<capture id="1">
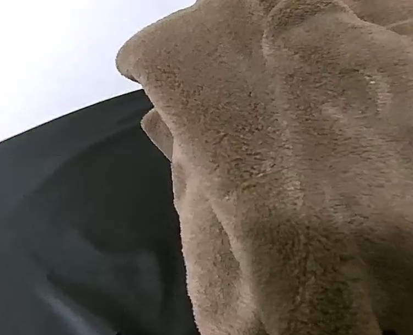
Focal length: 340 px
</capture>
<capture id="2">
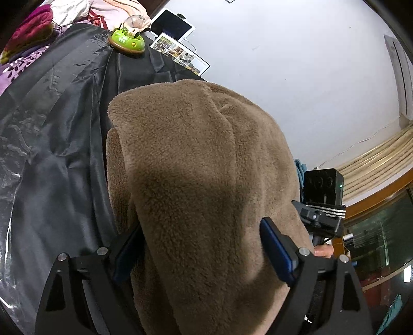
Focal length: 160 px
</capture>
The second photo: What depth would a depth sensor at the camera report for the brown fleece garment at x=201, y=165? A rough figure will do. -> I'd estimate 9 cm.
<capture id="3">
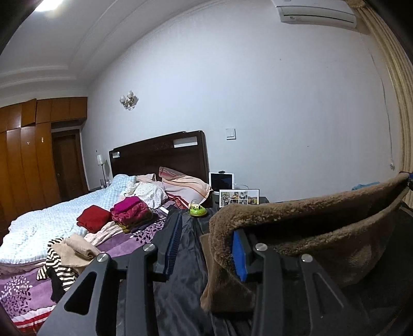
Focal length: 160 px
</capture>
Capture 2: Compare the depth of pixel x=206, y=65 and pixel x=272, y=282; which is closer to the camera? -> Pixel x=272, y=282 is closer to the camera.
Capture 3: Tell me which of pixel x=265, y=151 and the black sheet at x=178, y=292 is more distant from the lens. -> The farther one is pixel x=265, y=151.
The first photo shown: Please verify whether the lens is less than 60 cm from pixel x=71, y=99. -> No.
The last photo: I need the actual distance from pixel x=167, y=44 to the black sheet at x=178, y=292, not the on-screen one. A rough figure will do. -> Roughly 215 cm.
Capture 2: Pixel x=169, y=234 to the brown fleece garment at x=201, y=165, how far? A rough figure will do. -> 4 cm or so.
